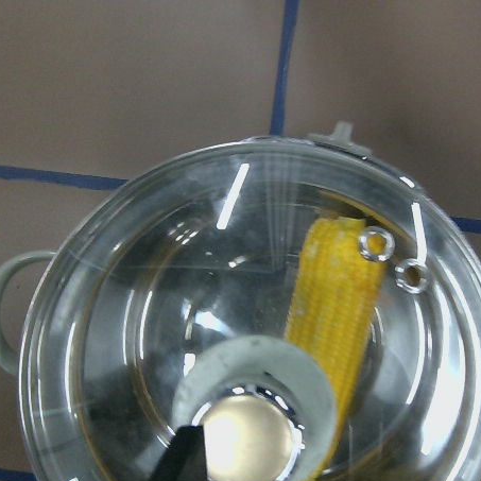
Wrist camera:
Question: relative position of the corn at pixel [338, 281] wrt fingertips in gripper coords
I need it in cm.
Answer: Left 0.0 centimetres, up 3.1 centimetres, forward 12.0 centimetres

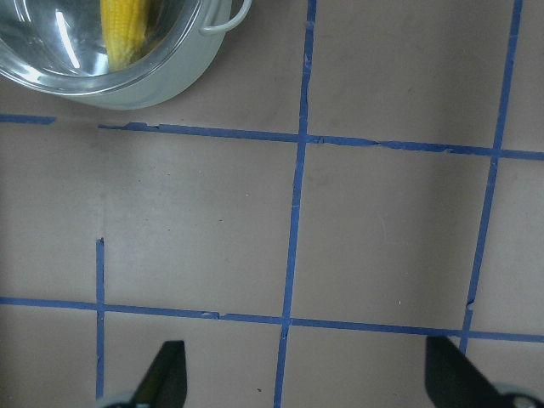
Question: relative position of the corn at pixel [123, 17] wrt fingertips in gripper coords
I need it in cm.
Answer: Left 15.8 centimetres, up 21.4 centimetres, forward 23.8 centimetres

